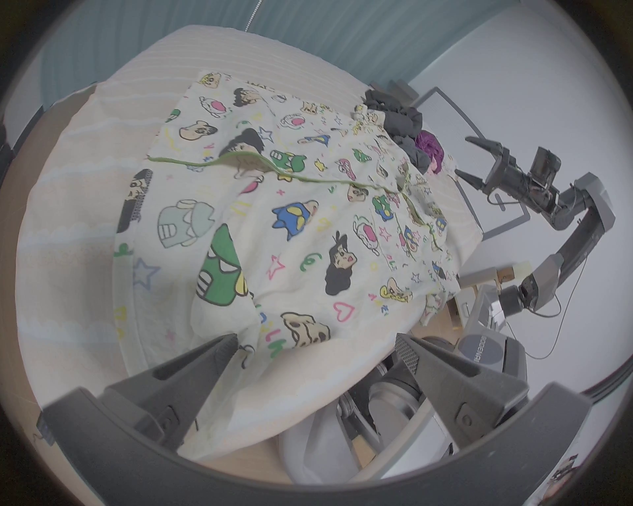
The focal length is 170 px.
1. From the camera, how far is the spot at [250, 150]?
0.142m
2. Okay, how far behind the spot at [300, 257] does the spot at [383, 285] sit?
0.052m
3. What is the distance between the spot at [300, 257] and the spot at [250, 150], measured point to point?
0.113m
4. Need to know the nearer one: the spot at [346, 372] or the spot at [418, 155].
the spot at [346, 372]
